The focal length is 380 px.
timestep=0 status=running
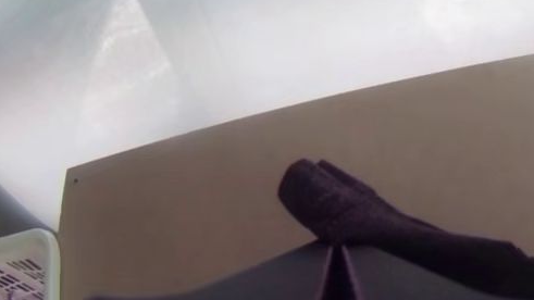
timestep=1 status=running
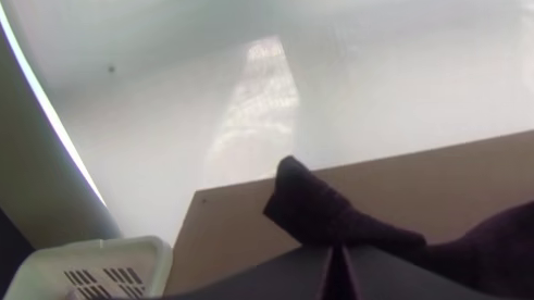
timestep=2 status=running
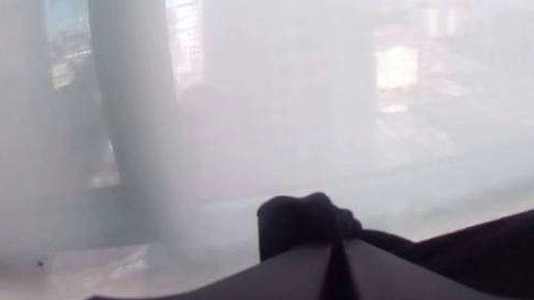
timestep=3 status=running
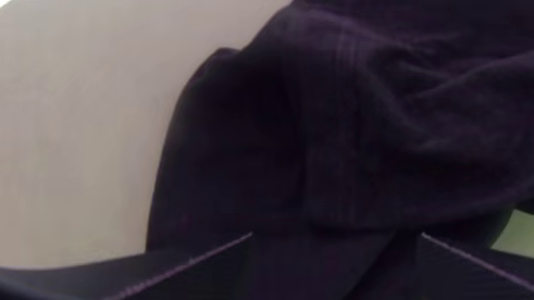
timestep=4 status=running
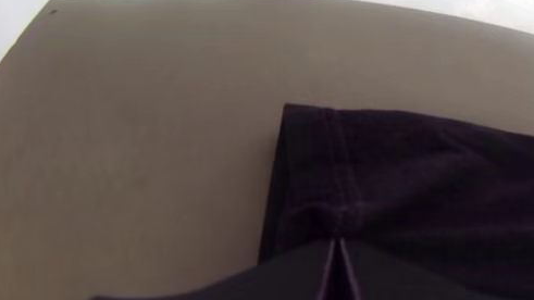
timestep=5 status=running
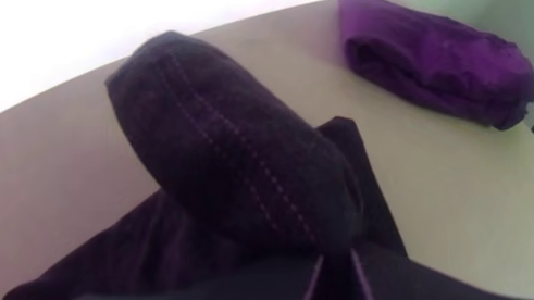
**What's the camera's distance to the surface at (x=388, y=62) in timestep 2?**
25.2 inches

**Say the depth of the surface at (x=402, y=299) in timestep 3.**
6.2 inches

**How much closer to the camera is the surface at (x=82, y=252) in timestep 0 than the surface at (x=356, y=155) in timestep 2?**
10.8 inches

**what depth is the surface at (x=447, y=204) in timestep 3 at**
6.0 inches

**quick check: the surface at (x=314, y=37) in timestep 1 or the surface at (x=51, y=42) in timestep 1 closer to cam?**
the surface at (x=314, y=37) in timestep 1

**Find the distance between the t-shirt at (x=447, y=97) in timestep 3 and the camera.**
6.3 inches

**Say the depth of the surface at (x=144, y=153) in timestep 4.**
8.1 inches

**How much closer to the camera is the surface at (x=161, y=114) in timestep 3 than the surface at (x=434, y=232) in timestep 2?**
22.7 inches

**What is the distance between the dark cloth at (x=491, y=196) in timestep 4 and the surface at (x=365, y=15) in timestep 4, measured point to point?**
6.9 inches

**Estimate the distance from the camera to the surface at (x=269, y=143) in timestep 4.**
8.2 inches

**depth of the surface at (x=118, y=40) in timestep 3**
9.1 inches

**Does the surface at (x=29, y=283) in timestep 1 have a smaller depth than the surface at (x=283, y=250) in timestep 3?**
nope

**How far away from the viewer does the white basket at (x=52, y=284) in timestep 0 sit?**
15.5 inches

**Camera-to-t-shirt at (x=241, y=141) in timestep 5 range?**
4.0 inches

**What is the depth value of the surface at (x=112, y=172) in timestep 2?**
25.3 inches

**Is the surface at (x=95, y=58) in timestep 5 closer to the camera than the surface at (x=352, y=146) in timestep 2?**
yep

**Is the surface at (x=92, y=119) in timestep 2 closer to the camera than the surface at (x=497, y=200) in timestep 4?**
nope

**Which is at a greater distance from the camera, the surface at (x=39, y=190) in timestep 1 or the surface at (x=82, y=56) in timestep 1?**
the surface at (x=39, y=190) in timestep 1

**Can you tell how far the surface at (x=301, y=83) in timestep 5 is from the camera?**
15.6 inches

